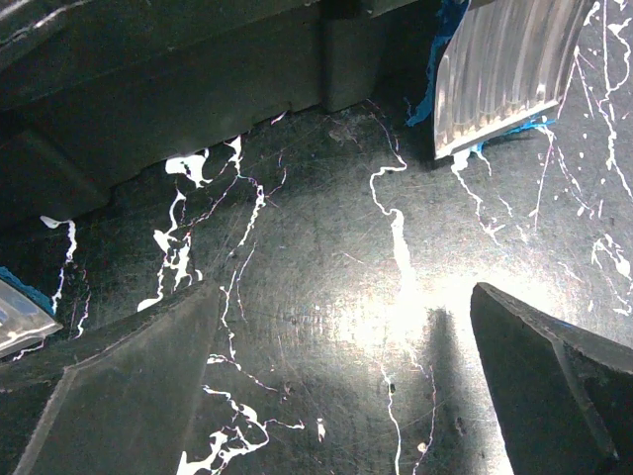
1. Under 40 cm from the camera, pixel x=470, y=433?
yes
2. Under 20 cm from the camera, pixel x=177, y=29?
yes
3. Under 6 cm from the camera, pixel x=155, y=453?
no
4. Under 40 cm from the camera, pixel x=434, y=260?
yes
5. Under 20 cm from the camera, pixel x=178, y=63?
yes
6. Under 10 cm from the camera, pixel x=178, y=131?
no
